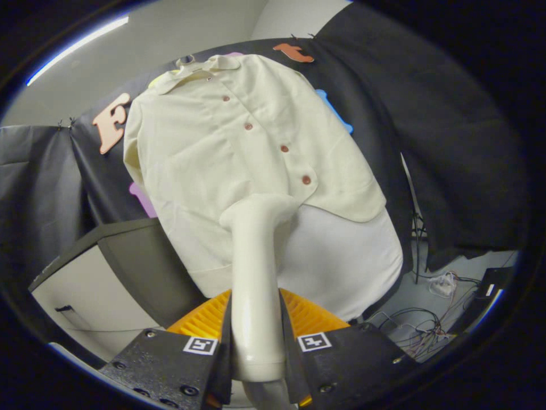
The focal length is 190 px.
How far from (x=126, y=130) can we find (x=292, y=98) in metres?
0.39

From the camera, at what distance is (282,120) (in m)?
0.32

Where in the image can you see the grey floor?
[453,267]

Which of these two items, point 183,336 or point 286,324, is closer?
point 183,336

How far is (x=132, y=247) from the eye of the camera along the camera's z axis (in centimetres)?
18.8

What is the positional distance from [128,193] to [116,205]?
0.09m

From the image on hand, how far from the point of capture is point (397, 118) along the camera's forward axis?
2.196ft

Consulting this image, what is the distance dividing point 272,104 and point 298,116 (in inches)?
2.40

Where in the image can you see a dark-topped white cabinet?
(100, 273)

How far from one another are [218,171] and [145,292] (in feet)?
0.78

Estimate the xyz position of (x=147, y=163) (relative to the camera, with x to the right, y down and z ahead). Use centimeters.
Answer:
(-24.1, -9.6, 29.4)

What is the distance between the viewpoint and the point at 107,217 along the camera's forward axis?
1.918 feet

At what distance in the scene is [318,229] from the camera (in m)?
0.30

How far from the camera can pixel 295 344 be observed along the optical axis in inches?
2.41

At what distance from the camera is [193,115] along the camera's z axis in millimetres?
308

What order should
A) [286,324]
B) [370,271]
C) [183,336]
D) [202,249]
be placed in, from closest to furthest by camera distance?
[183,336], [286,324], [202,249], [370,271]

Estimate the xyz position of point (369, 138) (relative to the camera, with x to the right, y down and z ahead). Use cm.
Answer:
(43.7, -34.2, 70.9)

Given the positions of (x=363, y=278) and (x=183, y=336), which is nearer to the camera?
(x=183, y=336)

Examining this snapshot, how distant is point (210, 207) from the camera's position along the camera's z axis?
0.940ft
